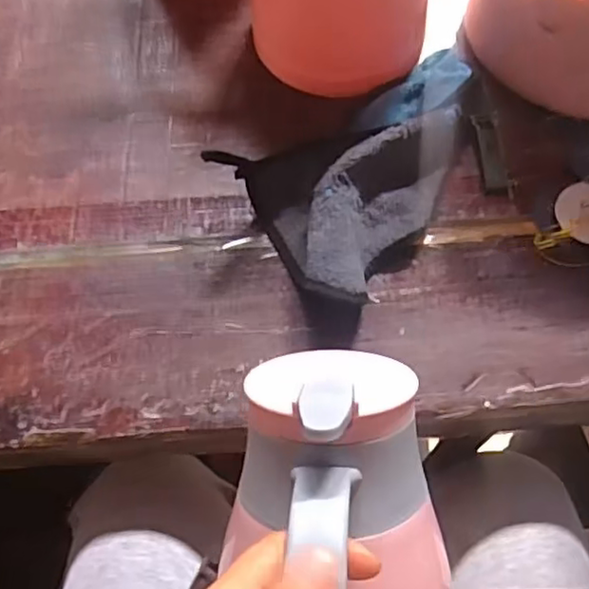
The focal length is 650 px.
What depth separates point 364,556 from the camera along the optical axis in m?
0.263

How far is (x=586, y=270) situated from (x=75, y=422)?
0.342 m

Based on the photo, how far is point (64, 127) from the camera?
1.618ft

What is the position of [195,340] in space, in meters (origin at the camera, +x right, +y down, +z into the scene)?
(-0.063, 0.029, 0.413)

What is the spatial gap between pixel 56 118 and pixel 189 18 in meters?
0.144

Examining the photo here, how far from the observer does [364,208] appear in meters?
0.436

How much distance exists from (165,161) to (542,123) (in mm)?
280

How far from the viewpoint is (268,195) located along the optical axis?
1.458 ft

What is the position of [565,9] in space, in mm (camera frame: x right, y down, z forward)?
(170, -179, 398)

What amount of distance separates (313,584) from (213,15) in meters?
0.470

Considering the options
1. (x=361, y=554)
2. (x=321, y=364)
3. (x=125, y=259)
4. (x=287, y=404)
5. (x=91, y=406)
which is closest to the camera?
(x=361, y=554)

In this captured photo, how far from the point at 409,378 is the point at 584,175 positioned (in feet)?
0.762

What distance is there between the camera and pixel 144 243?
44.7cm

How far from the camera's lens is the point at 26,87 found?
0.512 m

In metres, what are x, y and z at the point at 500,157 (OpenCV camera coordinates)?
(0.149, -0.099, 0.460)

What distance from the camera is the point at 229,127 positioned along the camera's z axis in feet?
1.611

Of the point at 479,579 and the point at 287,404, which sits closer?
the point at 287,404

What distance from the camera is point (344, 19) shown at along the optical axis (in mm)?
452

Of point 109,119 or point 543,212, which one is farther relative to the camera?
point 109,119

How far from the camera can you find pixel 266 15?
47.9cm

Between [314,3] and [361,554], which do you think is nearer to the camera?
[361,554]

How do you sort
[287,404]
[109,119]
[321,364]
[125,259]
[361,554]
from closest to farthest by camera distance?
[361,554], [287,404], [321,364], [125,259], [109,119]

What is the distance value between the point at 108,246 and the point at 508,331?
27.3 centimetres
